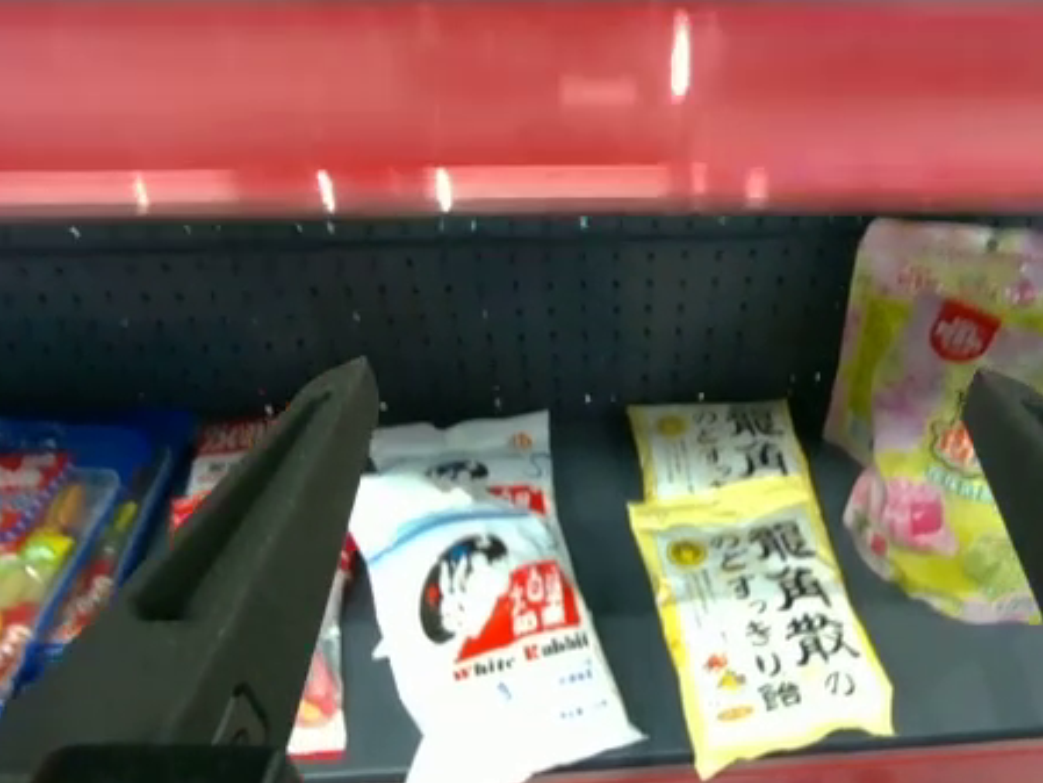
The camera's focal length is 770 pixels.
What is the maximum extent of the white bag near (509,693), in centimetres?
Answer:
17.0
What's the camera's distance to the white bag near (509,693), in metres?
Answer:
0.377
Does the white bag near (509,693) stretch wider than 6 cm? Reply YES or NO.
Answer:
YES
